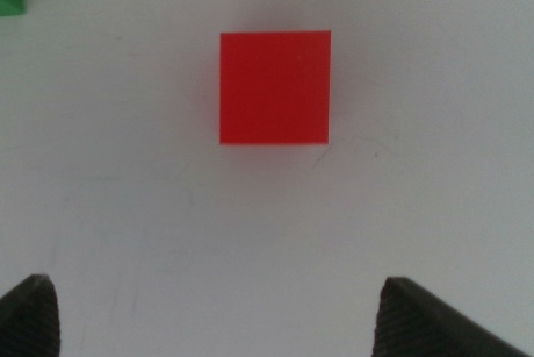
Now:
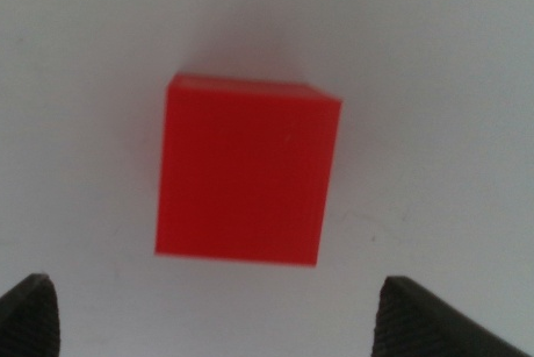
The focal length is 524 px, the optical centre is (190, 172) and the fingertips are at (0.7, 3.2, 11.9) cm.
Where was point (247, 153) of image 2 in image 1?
[274, 71]
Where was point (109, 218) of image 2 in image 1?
[182, 155]
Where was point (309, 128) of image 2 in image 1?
[313, 51]
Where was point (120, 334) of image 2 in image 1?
[195, 244]
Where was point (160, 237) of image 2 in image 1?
[222, 134]
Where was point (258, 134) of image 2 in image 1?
[280, 58]
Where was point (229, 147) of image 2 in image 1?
[262, 68]
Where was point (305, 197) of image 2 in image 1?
[315, 97]
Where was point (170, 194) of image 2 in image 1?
[227, 103]
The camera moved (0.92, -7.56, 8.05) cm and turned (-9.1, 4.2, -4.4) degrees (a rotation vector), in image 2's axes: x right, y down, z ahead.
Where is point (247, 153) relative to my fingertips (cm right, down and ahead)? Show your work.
Match in image 1: (274, 71)
Lens distortion: small
Corrected for the turn = (274, 71) rotated by (9.1, -4.2, 4.4) degrees = (249, -12)
Shift in y = -12 - 153 = -165 px
Pixels from centre = -12 - 172 = -184 px
Depth = (focal length · move down - pixels from centre · move ahead) / shift = (524 · (-7.56) - (-184) · 8.05) / (-165) = (-3961.44 - (-1481.2)) / (-165) = -2480.24 / (-165) = 15.0 cm
Right of the camera = (x - centre x) · depth / focal length = (247 - 190) · 15.0 / 524 = 1.6 cm
Down from the camera = (y - centre y) · depth / focal length = (153 - 172) · 15.0 / 524 = -0.5 cm
From the fingertips = (right, down, depth) - fingertips = (1.6, -0.5, 15.0) - (0.7, 3.2, 11.9) = (0.9, -3.7, 3.1) cm
Is that point where the fingertips would close? no
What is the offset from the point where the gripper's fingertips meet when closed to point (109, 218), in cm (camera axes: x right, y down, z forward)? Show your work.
Match in image 1: (182, 155)
Lens distortion: small
Corrected for the turn = (182, 155) rotated by (9.1, -4.2, 4.4) degrees = (148, 68)
Shift in y = 68 - 218 = -150 px
Pixels from centre = 68 - 172 = -104 px
Depth = (focal length · move down - pixels from centre · move ahead) / shift = (524 · (-7.56) - (-104) · 8.05) / (-150) = (-3961.44 - (-837.2)) / (-150) = -3124.24 / (-150) = 20.8 cm
Right of the camera = (x - centre x) · depth / focal length = (109 - 190) · 20.8 / 524 = -3.2 cm
Down from the camera = (y - centre y) · depth / focal length = (218 - 172) · 20.8 / 524 = 1.8 cm
From the fingertips = (right, down, depth) - fingertips = (-3.2, 1.8, 20.8) - (0.7, 3.2, 11.9) = (-3.9, -1.4, 8.9) cm
Is that point where the fingertips would close? no
